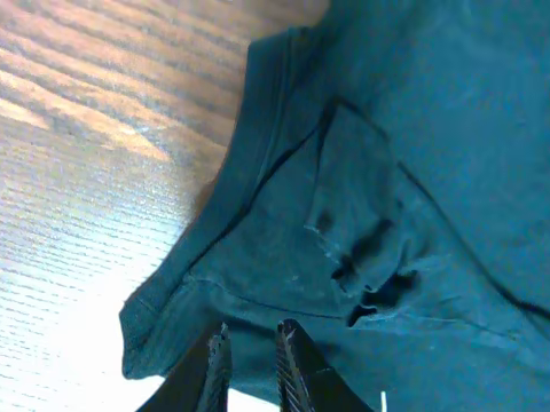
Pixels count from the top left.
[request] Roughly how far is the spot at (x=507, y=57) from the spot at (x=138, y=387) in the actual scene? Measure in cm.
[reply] 26.4 centimetres
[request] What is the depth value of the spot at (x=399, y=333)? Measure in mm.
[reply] 205 millimetres
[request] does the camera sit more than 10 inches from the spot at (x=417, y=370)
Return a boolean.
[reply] false
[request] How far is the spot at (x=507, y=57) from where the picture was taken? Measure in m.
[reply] 0.208 metres
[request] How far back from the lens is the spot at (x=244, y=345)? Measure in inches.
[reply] 7.5 inches
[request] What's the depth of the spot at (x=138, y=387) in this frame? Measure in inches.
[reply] 7.3 inches
